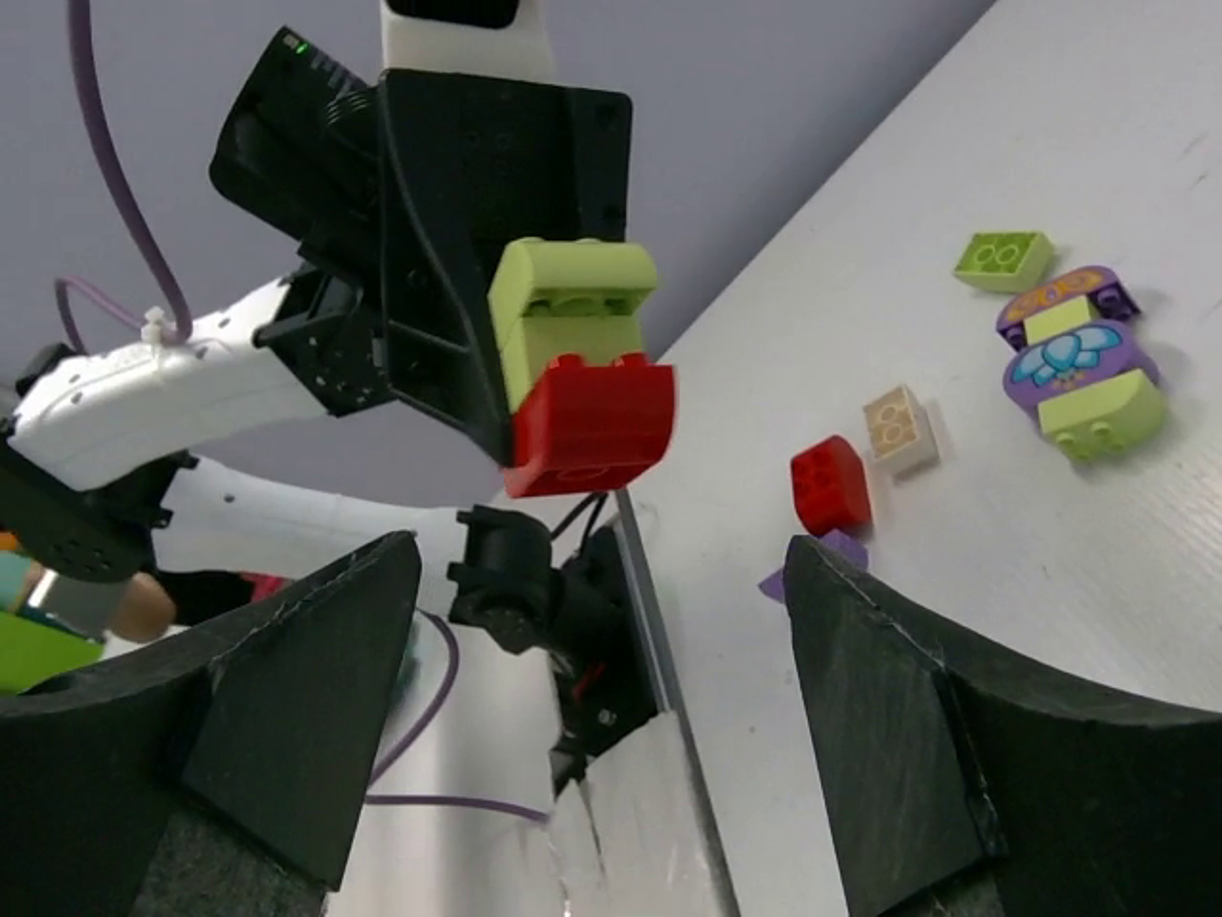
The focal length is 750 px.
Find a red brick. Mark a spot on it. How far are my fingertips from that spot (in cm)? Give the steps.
Where the fingertips would meet: pixel (599, 548), depth ≈ 14.9 cm
Red brick: pixel (596, 423), depth ≈ 17.0 cm
Forward = object depth − fingertip depth = 17.0 − 14.9 = 2.1 cm
Right of the fingertips ≈ -0.1 cm
Down from the fingertips ≈ -2.6 cm
Straight-line distance = √(forward² + right² + down²) = √(2.1² + (-0.1)² + (-2.6)²) = 3.3 cm
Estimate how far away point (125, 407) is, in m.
0.390
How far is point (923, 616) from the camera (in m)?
0.098
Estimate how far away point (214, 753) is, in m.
0.076
